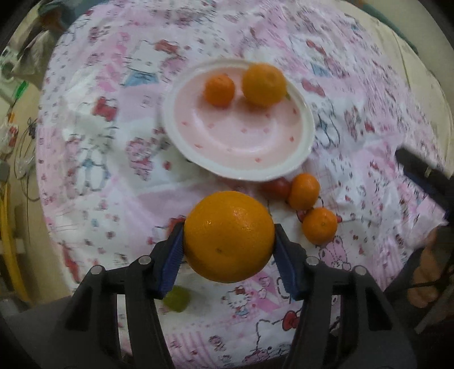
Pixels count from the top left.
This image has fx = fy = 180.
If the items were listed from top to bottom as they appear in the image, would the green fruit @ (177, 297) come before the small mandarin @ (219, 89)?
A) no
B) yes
A)
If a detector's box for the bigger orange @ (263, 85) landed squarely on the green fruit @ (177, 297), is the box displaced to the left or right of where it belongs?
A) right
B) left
B)
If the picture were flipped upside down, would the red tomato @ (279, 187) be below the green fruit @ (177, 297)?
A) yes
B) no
A)
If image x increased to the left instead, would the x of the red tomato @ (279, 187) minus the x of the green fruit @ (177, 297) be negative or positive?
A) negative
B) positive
A)
